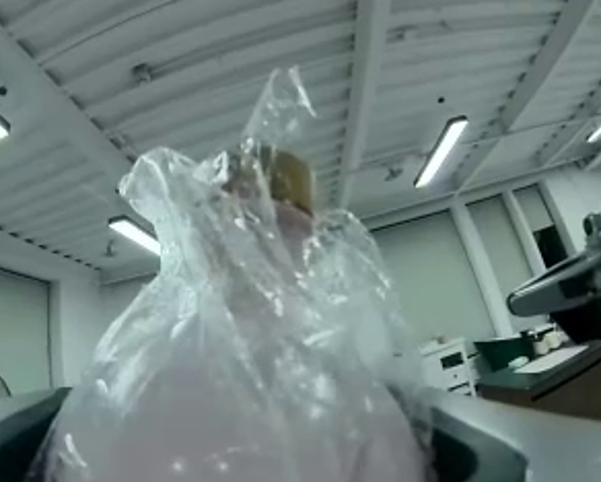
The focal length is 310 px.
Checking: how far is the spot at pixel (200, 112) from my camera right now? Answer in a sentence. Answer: The distance from the camera to the spot at pixel (200, 112) is 2.05 meters.
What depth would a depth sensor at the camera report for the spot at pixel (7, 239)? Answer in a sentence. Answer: Measured from the camera, the spot at pixel (7, 239) is 2.53 meters away.
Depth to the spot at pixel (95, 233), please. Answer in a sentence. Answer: From where the picture was taken, the spot at pixel (95, 233) is about 3.17 meters away.
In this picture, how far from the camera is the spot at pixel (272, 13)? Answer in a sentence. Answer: The spot at pixel (272, 13) lies at roughly 1.54 meters from the camera.
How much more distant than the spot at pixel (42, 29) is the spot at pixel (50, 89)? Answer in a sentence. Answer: Taking the spot at pixel (42, 29) as the reference, the spot at pixel (50, 89) is farther away by 0.26 meters.
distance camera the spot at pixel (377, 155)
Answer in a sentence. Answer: Looking through the camera, the spot at pixel (377, 155) is about 3.43 meters away.
